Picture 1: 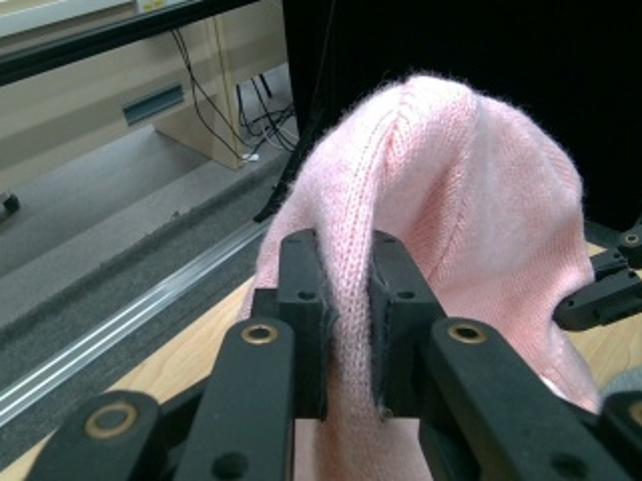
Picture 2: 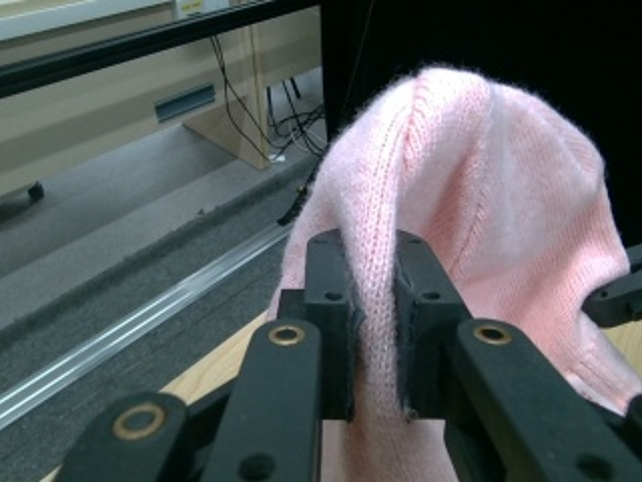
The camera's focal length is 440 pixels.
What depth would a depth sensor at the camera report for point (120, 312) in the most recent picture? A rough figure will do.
Depth: 122 centimeters.
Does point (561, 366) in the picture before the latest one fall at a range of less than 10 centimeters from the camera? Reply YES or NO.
NO
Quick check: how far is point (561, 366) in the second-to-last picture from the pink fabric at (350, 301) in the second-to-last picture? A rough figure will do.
Approximately 16 centimeters.
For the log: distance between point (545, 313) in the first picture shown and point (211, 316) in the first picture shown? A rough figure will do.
My estimate is 32 centimeters.
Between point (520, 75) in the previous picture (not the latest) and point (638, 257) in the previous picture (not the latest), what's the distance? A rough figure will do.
It comes to 109 centimeters.
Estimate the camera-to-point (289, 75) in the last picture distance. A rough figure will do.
It's about 163 centimeters away.
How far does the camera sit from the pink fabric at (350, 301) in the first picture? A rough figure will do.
I'd say 9 centimeters.
